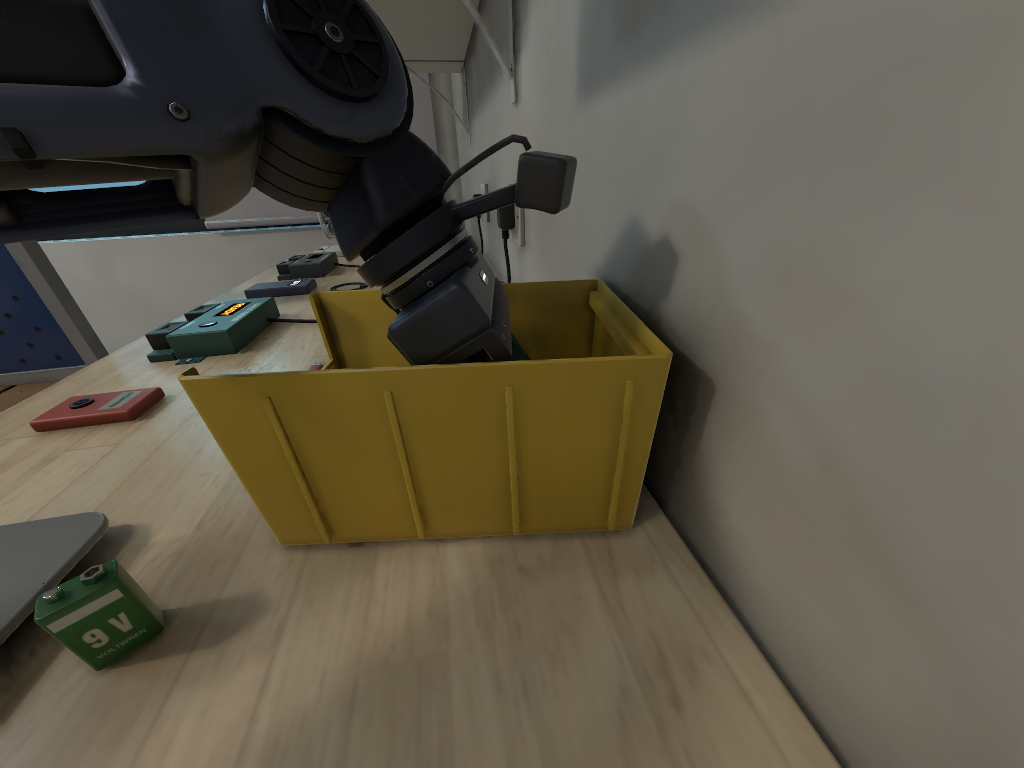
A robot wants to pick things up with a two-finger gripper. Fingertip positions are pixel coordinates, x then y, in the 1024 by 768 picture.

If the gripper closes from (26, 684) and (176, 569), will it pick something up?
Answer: Yes

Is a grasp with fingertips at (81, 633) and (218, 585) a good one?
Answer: No

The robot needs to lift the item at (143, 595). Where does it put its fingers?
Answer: [[67, 673], [152, 577]]

